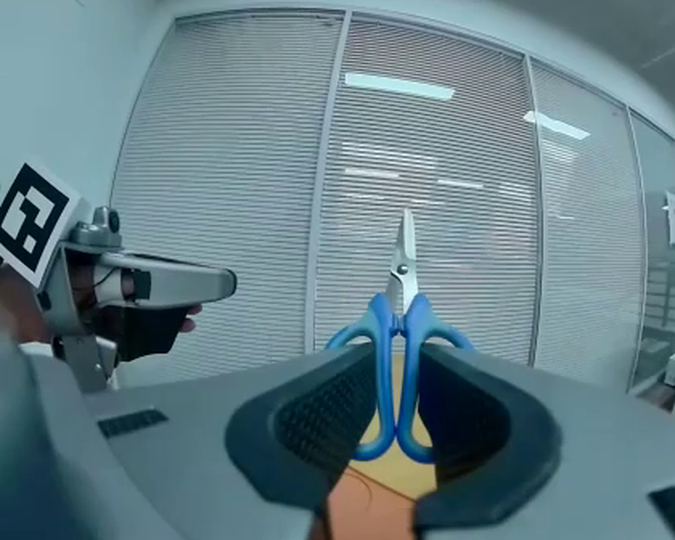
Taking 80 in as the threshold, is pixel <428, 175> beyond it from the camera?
Nope.

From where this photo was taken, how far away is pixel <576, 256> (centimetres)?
90.2

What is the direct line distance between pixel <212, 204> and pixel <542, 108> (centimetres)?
178.2

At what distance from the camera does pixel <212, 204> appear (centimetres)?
103.4

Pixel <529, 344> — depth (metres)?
0.962

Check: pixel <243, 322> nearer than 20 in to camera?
Nope.

